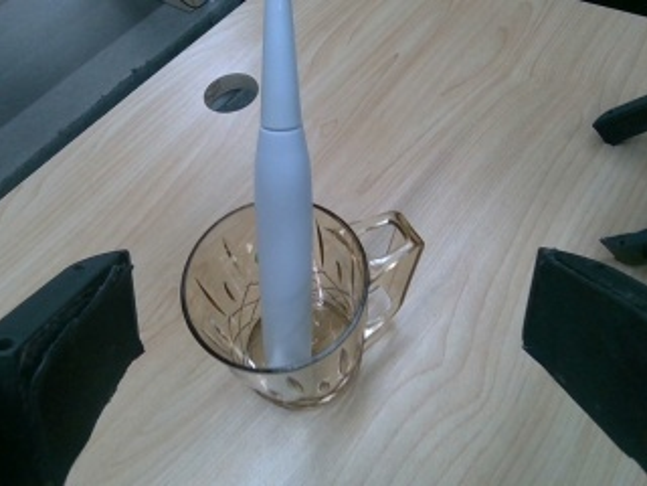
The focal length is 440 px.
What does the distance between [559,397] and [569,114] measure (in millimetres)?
210

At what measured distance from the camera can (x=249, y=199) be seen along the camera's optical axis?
1.054ft

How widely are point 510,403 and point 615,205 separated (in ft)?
0.498

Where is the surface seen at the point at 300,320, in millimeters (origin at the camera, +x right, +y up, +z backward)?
(-11, -36, -204)

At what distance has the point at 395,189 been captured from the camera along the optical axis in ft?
1.039

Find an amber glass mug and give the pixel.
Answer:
(219, 298)

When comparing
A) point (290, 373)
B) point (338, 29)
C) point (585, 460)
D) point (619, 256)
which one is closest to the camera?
point (290, 373)

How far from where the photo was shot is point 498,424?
0.236m

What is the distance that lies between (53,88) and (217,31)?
1211mm

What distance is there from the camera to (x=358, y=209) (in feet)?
1.020

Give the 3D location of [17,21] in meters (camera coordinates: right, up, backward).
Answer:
(-1.151, 0.834, -1.539)

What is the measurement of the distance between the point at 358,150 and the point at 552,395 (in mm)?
201

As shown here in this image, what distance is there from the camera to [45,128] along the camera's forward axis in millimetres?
1238

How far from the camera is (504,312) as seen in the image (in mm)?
266

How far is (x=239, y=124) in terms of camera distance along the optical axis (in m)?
0.361

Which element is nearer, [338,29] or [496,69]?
[496,69]

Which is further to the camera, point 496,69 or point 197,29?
point 197,29

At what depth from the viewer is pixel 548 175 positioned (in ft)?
1.029
